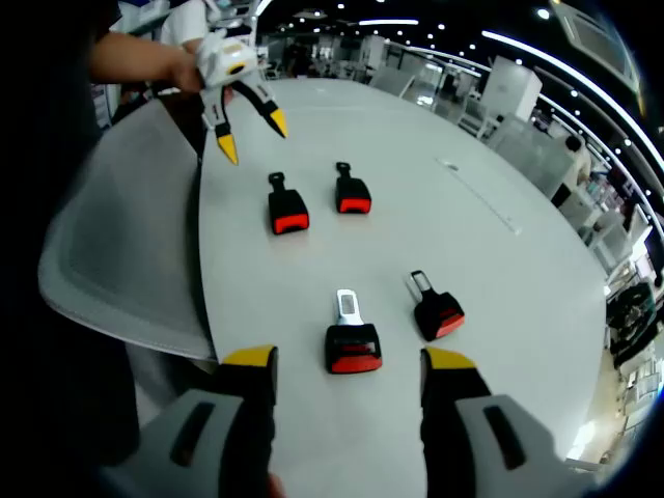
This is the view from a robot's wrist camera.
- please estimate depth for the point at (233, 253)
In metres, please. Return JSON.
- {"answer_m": 0.261}
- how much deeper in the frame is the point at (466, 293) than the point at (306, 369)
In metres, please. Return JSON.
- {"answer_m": 0.080}
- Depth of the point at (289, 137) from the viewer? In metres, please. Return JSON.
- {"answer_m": 0.494}
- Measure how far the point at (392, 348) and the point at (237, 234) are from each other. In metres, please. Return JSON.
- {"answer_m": 0.243}
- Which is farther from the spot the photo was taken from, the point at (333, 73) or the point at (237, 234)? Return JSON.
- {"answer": "point at (333, 73)"}
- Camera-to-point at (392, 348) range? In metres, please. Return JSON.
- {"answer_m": 0.214}
